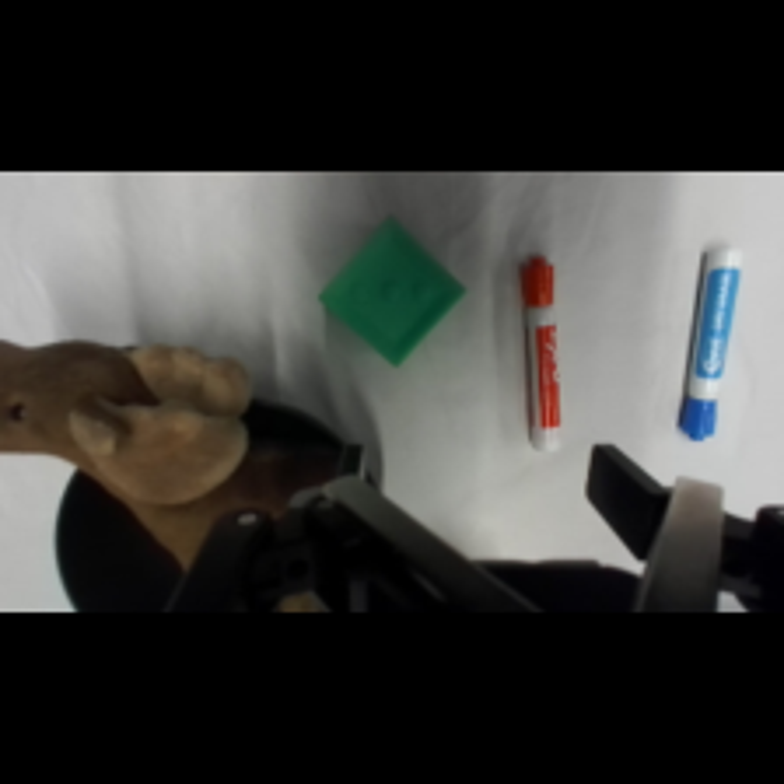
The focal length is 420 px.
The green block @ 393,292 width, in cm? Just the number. 5.2
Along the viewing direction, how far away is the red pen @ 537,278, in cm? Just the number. 26.5
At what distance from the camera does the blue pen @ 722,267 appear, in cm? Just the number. 27.6
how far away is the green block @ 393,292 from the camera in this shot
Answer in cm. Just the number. 21.8
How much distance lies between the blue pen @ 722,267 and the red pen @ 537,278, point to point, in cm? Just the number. 12.5
